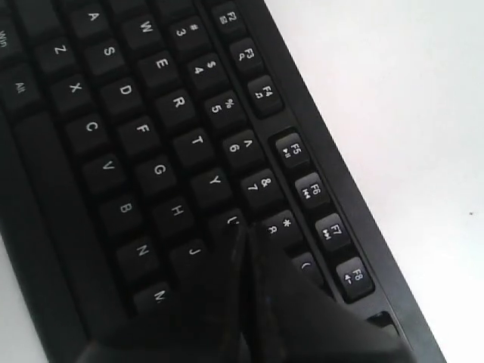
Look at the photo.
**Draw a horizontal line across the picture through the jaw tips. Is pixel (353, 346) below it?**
yes

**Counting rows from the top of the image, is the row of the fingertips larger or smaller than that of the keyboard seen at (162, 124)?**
larger

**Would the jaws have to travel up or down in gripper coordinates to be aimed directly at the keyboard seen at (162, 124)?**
up

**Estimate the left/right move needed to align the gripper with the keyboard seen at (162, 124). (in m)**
0.036 m left

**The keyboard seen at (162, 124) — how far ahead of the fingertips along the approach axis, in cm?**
6.0 cm

